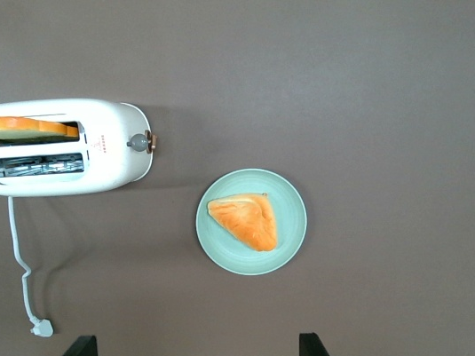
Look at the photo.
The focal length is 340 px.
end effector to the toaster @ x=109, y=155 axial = 12.4 inches
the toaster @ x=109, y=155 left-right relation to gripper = left
